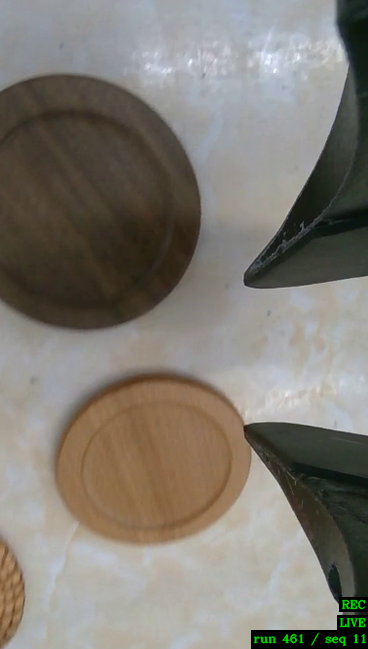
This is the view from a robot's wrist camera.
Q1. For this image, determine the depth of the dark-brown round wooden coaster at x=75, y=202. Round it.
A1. 0.16 m.

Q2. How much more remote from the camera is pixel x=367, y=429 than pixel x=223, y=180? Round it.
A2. 0.04 m.

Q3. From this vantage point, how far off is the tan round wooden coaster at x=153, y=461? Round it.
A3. 0.19 m.

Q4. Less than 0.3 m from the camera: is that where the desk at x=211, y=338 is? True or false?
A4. True.

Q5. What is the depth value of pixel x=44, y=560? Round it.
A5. 0.20 m.

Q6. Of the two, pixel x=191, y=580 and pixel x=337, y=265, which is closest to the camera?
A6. Pixel x=337, y=265.

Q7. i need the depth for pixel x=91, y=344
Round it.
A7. 0.18 m.

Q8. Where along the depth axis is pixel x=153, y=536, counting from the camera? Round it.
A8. 0.20 m.

